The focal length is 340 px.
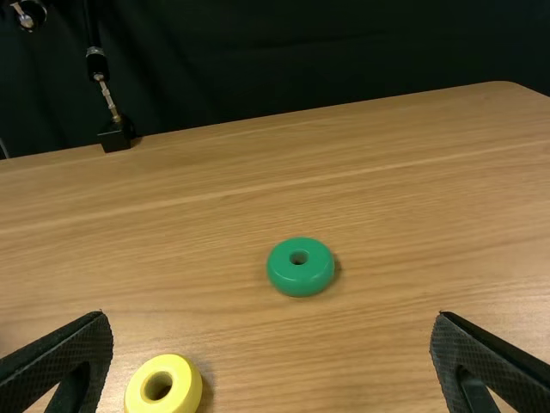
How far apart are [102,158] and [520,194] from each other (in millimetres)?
581

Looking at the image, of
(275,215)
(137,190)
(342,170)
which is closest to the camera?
(275,215)

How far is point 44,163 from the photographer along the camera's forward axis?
1.870 ft

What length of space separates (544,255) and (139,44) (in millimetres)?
699

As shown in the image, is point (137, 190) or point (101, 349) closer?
point (101, 349)

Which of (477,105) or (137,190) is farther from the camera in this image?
(477,105)

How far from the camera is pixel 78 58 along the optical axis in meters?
0.633

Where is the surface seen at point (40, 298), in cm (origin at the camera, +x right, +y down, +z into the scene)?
(-21.9, 8.6, 31.5)

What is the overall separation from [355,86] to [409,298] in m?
0.522

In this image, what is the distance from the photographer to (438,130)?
0.477m

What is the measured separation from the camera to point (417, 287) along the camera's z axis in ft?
0.881

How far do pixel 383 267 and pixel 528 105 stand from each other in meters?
0.419

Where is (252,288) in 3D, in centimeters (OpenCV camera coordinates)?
(-1.5, 7.0, 29.1)

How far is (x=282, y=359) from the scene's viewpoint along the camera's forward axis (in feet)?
0.776

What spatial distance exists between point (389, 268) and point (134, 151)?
0.452 meters

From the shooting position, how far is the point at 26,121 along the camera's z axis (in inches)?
27.82

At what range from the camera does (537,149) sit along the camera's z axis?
40.5 cm

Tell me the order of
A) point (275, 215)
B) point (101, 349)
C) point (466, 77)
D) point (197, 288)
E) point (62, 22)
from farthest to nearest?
point (466, 77) → point (62, 22) → point (275, 215) → point (197, 288) → point (101, 349)

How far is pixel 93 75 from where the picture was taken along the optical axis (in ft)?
1.783

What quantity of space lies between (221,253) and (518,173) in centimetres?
34.1

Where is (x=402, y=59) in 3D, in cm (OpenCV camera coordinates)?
(25.7, -28.7, 64.0)

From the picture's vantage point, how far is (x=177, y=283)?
0.308 m

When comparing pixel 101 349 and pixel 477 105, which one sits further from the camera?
pixel 477 105
